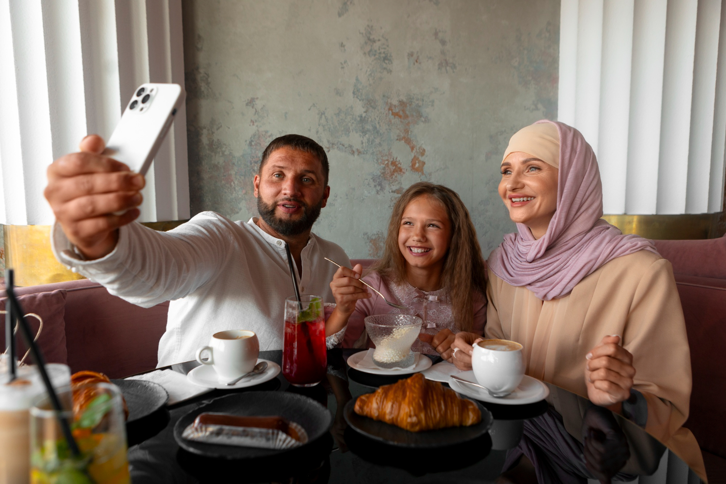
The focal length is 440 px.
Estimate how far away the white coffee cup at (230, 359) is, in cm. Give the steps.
Edge pixels: (195, 354), (258, 354)
Physical size ≈ 14.1 cm
Apparent size = 258 - 195 = 63 px
Distance = focal length · physical size / apparent size = 440 · 14.1 / 63 = 98.5 cm
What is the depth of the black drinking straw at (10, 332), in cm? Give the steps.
Edge pixels: (10, 268), (10, 381)
Physical size ≈ 15.4 cm
Apparent size = 381 - 268 = 113 px
Distance = focal length · physical size / apparent size = 440 · 15.4 / 113 = 60.0 cm
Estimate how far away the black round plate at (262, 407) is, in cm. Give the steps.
Edge pixels: (174, 434), (331, 415)
Physical size ≈ 29.3 cm
Apparent size = √((331 - 174)² + (434 - 415)²) = 158 px
Distance = focal length · physical size / apparent size = 440 · 29.3 / 158 = 81.6 cm
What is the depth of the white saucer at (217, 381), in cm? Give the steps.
Edge pixels: (187, 379), (280, 369)
Physical size ≈ 21.6 cm
Apparent size = √((280 - 187)² + (379 - 369)²) = 94 px
Distance = focal length · physical size / apparent size = 440 · 21.6 / 94 = 101.1 cm
